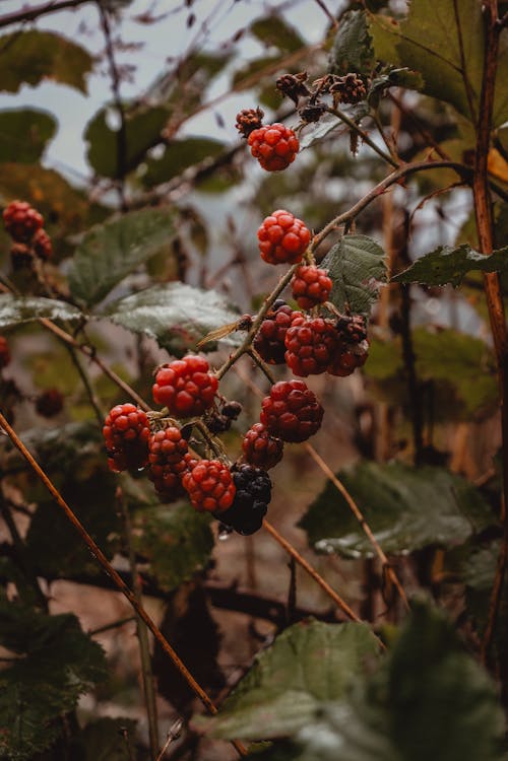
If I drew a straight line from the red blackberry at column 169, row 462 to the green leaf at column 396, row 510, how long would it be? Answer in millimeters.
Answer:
138
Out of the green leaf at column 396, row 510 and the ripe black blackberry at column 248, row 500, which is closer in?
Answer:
ripe black blackberry
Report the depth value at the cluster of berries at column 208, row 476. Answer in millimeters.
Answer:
208
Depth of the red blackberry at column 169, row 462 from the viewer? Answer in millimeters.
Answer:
213
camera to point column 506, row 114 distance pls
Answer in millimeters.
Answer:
265
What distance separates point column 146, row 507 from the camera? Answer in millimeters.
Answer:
341
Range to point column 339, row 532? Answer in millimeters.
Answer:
317
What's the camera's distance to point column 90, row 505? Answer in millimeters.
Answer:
327
